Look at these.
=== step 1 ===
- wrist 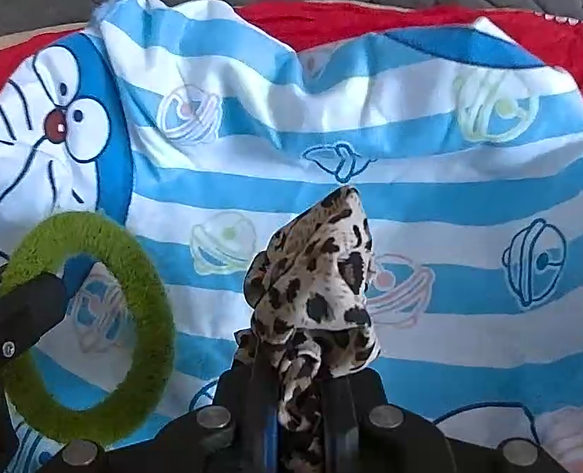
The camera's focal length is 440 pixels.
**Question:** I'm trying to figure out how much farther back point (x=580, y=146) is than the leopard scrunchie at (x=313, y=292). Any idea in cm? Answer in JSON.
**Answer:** {"result_cm": 7.1}

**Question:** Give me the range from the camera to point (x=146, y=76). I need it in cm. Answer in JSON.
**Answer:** {"result_cm": 19.7}

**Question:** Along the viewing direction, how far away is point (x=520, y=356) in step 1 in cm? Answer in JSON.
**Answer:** {"result_cm": 14.9}

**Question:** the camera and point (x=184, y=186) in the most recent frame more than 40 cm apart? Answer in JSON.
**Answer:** {"result": false}

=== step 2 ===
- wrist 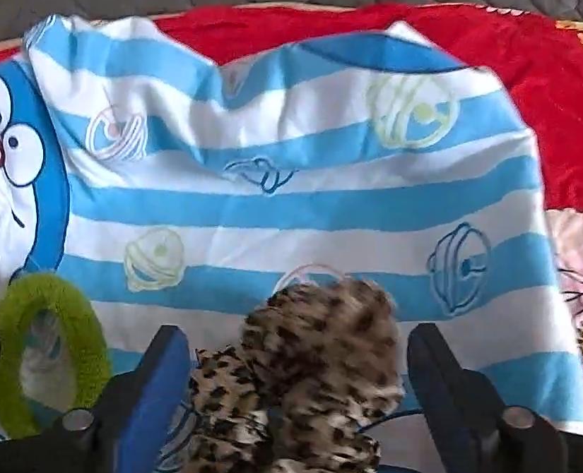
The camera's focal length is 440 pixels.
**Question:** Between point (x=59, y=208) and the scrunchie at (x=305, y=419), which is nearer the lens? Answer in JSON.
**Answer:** {"result": "scrunchie at (x=305, y=419)"}

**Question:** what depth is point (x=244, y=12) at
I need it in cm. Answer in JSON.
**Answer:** {"result_cm": 33.0}

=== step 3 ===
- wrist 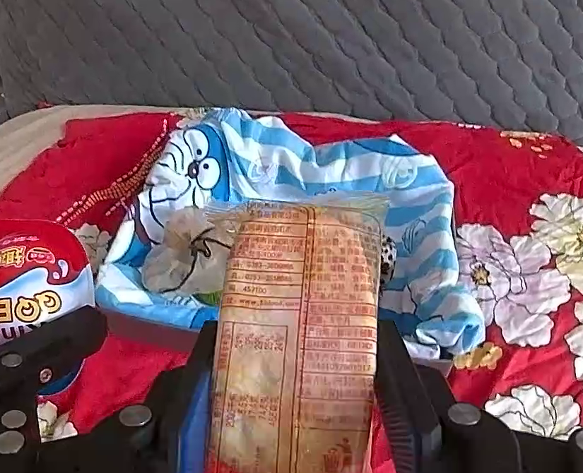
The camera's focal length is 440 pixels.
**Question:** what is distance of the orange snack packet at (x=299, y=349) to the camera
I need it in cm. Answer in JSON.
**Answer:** {"result_cm": 9.9}

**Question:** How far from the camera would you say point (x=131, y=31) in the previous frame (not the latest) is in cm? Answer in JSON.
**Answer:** {"result_cm": 19.8}

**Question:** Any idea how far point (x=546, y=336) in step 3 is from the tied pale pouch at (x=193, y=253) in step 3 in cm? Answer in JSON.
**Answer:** {"result_cm": 31.6}

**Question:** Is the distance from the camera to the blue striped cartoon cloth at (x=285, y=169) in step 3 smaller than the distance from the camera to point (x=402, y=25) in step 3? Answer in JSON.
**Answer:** {"result": true}

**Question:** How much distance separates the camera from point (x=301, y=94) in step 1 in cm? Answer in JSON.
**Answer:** {"result_cm": 19.2}

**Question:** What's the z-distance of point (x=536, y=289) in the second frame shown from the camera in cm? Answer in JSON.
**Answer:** {"result_cm": 12.9}

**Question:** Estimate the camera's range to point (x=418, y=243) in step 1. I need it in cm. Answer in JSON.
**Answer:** {"result_cm": 19.2}

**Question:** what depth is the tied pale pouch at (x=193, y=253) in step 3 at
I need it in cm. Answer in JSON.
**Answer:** {"result_cm": 36.0}

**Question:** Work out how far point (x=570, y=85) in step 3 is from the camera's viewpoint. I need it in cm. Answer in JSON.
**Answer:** {"result_cm": 59.3}

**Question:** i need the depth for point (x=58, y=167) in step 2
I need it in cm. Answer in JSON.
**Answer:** {"result_cm": 21.7}

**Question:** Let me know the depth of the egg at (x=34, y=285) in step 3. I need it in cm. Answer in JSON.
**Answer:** {"result_cm": 13.6}

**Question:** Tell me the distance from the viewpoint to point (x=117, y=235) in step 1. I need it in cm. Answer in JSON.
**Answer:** {"result_cm": 13.9}

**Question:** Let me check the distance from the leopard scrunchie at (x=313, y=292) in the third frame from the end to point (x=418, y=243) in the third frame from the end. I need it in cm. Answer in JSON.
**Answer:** {"result_cm": 11.6}

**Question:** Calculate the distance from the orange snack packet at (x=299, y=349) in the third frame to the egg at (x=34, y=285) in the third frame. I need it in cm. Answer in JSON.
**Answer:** {"result_cm": 10.1}

